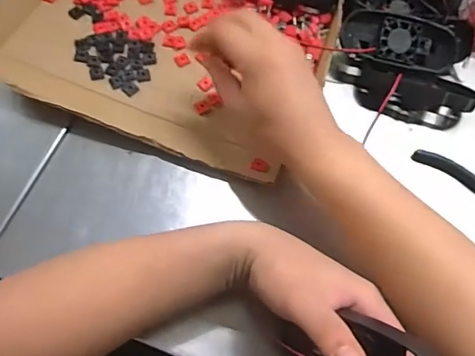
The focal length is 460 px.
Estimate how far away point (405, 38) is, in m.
0.452
